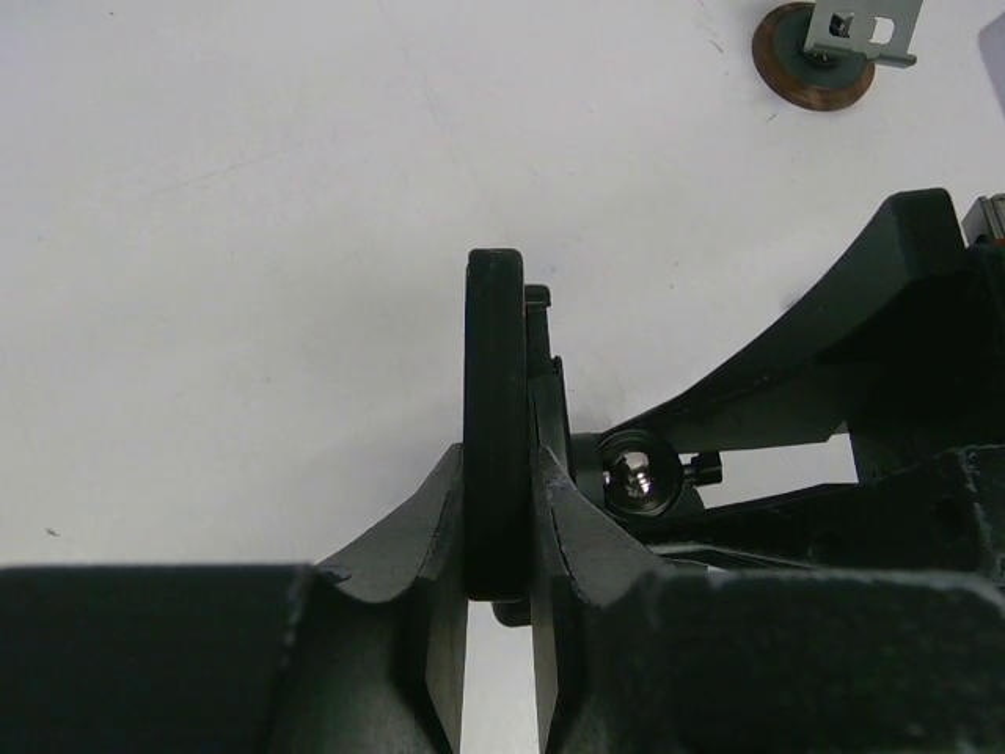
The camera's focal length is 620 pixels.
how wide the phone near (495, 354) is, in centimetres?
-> 1.3 cm
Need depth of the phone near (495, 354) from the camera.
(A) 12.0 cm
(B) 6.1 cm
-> A
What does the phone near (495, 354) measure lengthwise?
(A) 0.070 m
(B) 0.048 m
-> A
